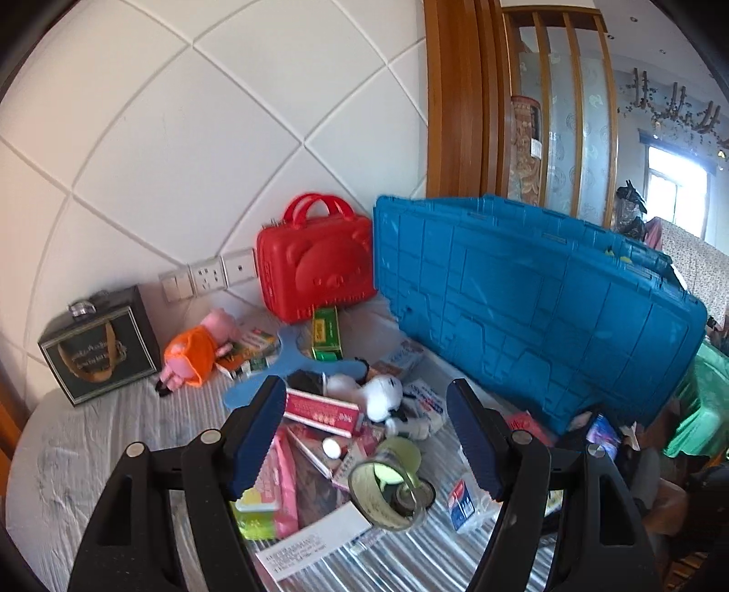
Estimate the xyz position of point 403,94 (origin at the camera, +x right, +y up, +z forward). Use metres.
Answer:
(0.135, 0.695, 0.720)

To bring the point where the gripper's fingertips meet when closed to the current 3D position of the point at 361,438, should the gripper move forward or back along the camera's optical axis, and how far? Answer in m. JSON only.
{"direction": "forward", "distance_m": 0.216}

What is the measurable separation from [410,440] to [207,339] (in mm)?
404

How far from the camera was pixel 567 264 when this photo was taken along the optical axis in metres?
0.26

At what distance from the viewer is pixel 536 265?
0.30 meters

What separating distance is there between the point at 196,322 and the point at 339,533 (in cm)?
59.1

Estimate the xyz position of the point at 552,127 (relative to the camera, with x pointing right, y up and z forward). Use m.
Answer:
(1.109, 1.039, 1.092)

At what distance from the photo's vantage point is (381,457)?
28.5 centimetres

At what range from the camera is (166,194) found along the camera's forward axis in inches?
18.39

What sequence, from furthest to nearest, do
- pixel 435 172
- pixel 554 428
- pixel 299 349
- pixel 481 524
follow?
pixel 435 172 > pixel 299 349 > pixel 554 428 > pixel 481 524

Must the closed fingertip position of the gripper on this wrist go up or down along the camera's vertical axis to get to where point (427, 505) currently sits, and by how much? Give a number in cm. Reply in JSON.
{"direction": "down", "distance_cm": 20.1}

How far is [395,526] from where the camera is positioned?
245mm

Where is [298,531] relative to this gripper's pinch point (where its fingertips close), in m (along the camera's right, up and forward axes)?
(-0.072, -0.224, 0.108)

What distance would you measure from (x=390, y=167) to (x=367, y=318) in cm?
49.9

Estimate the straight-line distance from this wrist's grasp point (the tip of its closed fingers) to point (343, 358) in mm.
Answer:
424

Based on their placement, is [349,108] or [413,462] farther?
[349,108]

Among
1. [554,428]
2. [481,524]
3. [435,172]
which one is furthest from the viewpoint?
[435,172]

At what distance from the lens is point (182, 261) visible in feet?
1.80

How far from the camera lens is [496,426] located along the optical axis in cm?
8.3

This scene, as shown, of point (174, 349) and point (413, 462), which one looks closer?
point (413, 462)

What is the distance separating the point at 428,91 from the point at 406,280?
71.7 centimetres

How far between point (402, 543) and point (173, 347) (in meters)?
0.49

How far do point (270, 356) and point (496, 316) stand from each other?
414 mm

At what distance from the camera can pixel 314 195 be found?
0.65 metres

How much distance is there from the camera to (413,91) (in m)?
0.74

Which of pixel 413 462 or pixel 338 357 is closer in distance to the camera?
pixel 413 462

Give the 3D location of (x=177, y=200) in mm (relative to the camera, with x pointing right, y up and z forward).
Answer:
(-405, 234, 489)
